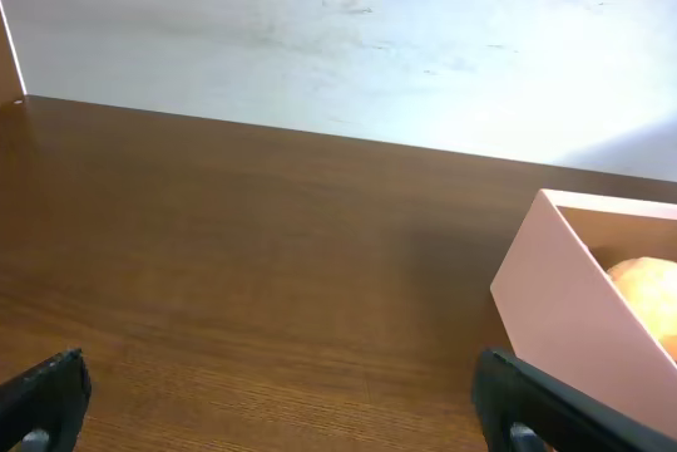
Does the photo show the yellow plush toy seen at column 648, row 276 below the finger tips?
No.

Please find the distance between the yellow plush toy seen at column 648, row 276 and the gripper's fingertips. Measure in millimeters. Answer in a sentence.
Measured from the fingertips, the yellow plush toy seen at column 648, row 276 is 288 millimeters away.

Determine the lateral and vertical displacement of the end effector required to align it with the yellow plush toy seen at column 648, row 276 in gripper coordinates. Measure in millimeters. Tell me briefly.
Go 236 millimeters to the right and 71 millimeters down.

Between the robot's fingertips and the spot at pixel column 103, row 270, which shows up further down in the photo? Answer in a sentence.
In the photo, the robot's fingertips appear further down.

